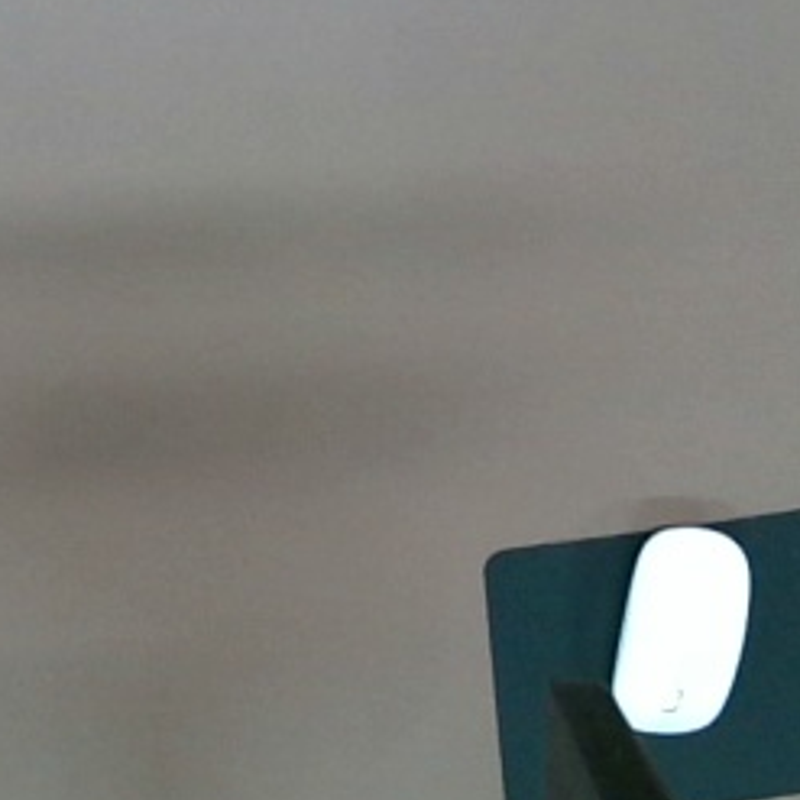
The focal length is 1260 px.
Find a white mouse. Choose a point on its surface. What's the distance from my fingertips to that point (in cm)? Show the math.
Where the fingertips would meet: at (174, 708), depth ~ 16.4 cm
White mouse: at (691, 584), depth ~ 60.7 cm
Ahead = object depth - fingertip depth = 60.7 - 16.4 = 44.3 cm
Right of the fingertips ~ 22.3 cm
Down from the fingertips ~ 10.8 cm
Straight-line distance = sqrt(ahead**2 + right**2 + down**2) = sqrt(44.3**2 + 22.3**2 + 10.8**2) = 50.8 cm
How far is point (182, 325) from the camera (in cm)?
58.5
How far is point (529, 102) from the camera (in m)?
0.565
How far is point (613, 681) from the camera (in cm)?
62.4
